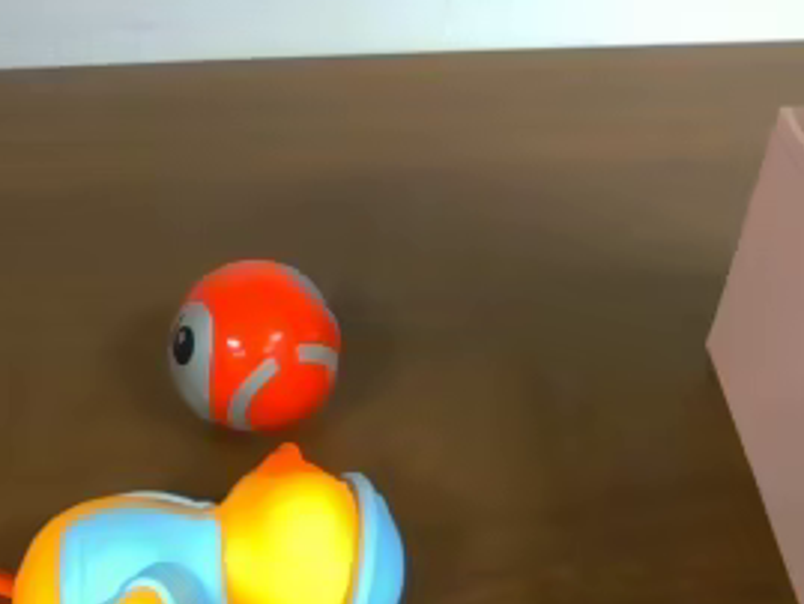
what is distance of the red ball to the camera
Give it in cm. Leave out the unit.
31.1
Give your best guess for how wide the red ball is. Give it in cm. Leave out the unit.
5.5
